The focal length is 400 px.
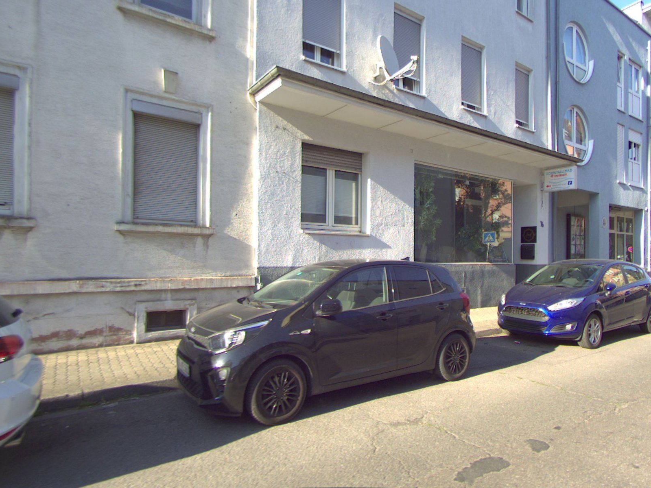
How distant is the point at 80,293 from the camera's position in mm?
5848

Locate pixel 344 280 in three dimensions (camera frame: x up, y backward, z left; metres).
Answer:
(-0.48, -5.45, -0.27)

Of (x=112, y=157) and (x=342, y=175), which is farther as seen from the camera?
(x=342, y=175)

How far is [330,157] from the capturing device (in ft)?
27.4

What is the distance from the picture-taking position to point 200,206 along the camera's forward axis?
269 inches

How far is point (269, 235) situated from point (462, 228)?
6.00 metres

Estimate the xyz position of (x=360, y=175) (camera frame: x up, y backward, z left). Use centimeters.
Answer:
(143, -874, -78)

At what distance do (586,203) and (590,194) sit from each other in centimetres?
33

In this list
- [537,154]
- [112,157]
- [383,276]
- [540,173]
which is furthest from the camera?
[540,173]

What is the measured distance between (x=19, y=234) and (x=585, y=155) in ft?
52.7

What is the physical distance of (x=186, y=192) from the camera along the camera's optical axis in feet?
22.4

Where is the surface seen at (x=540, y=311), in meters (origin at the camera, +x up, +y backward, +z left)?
(-1.11, -6.72, -3.69)

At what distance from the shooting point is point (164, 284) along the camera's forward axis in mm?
6433

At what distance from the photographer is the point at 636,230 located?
16.6 m

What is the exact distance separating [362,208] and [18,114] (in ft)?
19.3

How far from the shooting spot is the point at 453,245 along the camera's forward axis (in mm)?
11550

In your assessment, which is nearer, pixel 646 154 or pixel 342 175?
pixel 342 175

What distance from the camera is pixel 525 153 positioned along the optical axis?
10940mm

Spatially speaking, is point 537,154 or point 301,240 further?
point 537,154

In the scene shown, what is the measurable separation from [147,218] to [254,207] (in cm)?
176

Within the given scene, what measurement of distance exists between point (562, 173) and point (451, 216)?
133 inches

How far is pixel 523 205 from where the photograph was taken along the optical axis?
12312 mm

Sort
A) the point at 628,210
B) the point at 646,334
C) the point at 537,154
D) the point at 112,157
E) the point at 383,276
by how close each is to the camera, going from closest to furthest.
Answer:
the point at 383,276 < the point at 112,157 < the point at 646,334 < the point at 537,154 < the point at 628,210
